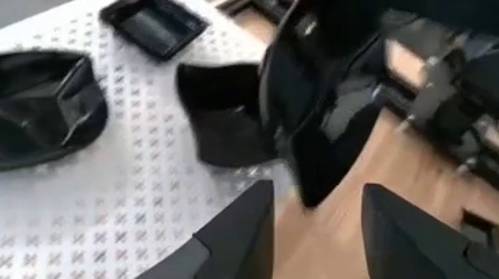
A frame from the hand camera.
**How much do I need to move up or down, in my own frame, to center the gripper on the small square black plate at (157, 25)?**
Up by 0.013 m.

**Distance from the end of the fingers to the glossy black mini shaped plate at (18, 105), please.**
0.229 m.

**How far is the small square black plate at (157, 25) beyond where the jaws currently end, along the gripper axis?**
0.266 m.

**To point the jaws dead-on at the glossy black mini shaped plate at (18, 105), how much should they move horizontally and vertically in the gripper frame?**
Left by 0.170 m; down by 0.020 m.

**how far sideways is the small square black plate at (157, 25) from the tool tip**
Left by 0.116 m.

